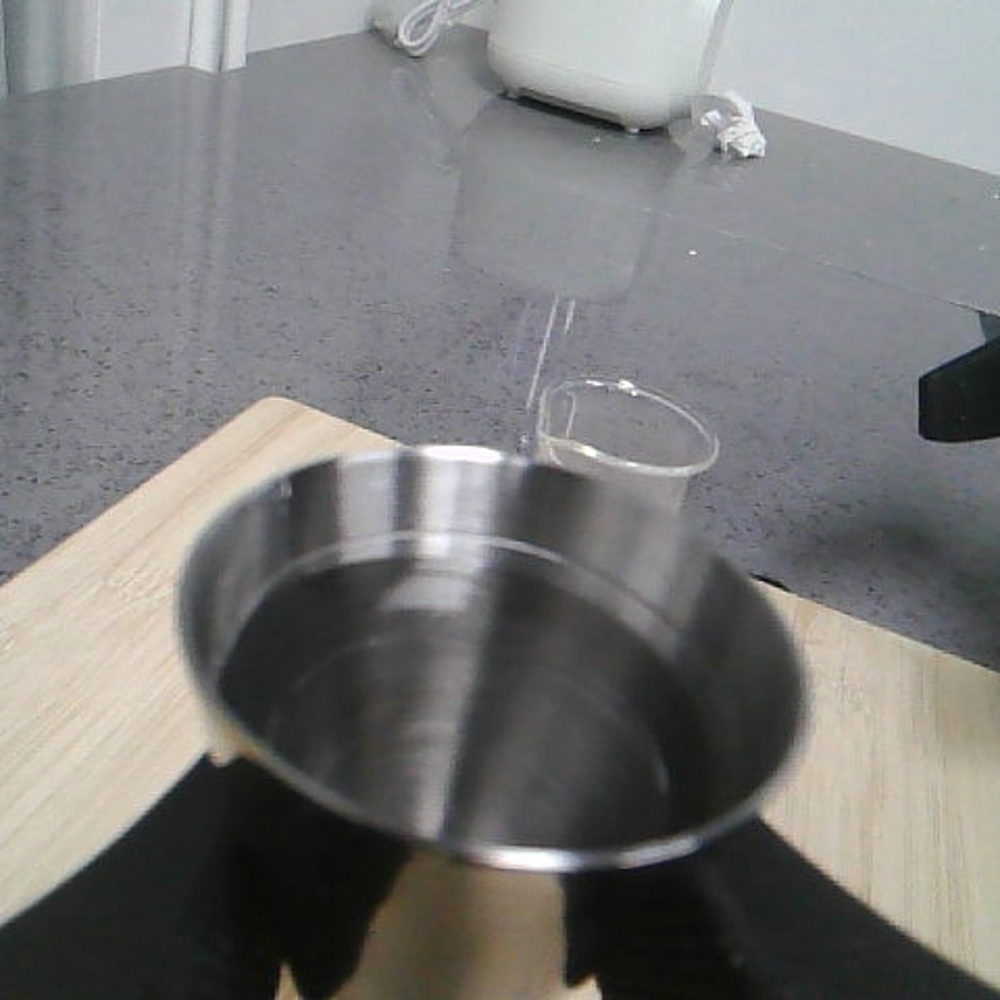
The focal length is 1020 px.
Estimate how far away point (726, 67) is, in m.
1.224
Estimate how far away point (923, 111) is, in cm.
118.8
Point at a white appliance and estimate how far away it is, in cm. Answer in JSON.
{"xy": [623, 61], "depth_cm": 93.2}
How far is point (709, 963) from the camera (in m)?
0.078
